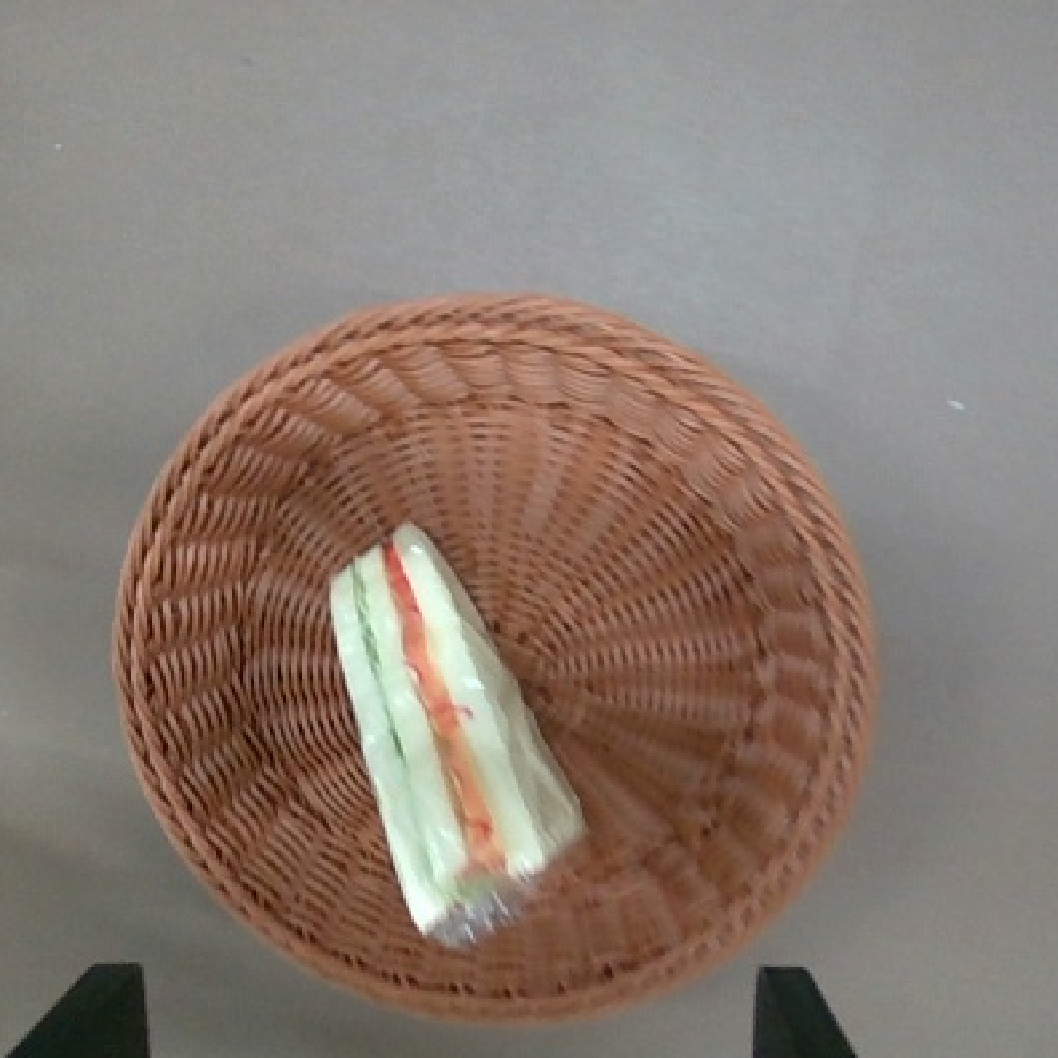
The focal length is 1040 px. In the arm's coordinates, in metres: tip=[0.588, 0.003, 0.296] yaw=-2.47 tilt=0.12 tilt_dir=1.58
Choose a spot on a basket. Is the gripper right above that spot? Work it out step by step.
Basket: at (714, 530)
Going straight down, the gripper lands at: (551, 606)
Gap right in the image: about 0.066 m
Gap up in the image: about 0.030 m
Image right, in the arm's axes = (cos(yaw), sin(yaw)) = (cos(-2.47), sin(-2.47)) = (-0.783, -0.622)
Image up, in the arm's axes = (-sin(yaw), cos(yaw)) = (0.622, -0.783)
Move = gap right * image right + gap up * image up = 0.066 * (-0.783, -0.622) + 0.030 * (0.622, -0.783) = (-0.033, -0.065) m
Goal = tip + move = (0.588, 0.003) + (-0.033, -0.065) = (0.555, -0.062) m
Length of the move = sqrt((-0.033)^2 + (-0.065)^2) = 0.073 m
Lined up (within 0.02 m)? 0.073 >= 0.02, so no
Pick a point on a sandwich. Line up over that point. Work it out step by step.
Sandwich: at (442, 741)
Going straight down, the gripper lands at: (551, 606)
Gap right in the image: about -0.035 m
Gap up in the image: about -0.032 m
Image right, in the arm's axes = (cos(yaw), sin(yaw)) = (cos(-2.47), sin(-2.47)) = (-0.783, -0.622)
Image up, in the arm's axes = (-sin(yaw), cos(yaw)) = (0.622, -0.783)
Move = gap right * image right + gap up * image up = -0.035 * (-0.783, -0.622) + (-0.032) * (0.622, -0.783) = (0.008, 0.047) m
Goal = tip + move = (0.588, 0.003) + (0.008, 0.047) = (0.596, 0.050) m
Length of the move = sqrt(0.008^2 + 0.047^2) = 0.048 m
Lined up before moving (within 0.02 m)? 0.048 >= 0.02, so no
